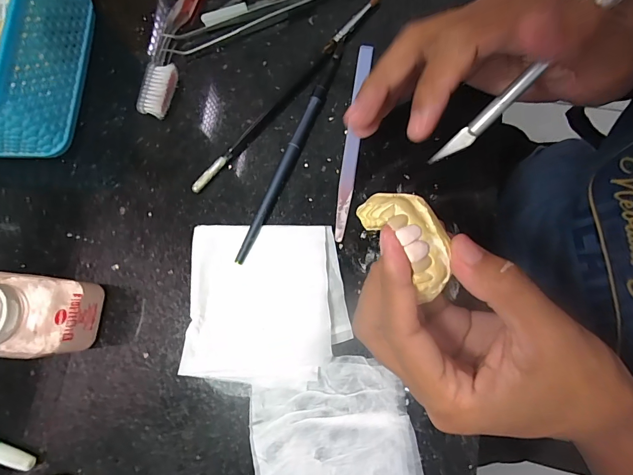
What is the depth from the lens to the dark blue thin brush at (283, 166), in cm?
24.2
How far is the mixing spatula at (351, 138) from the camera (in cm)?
24.3
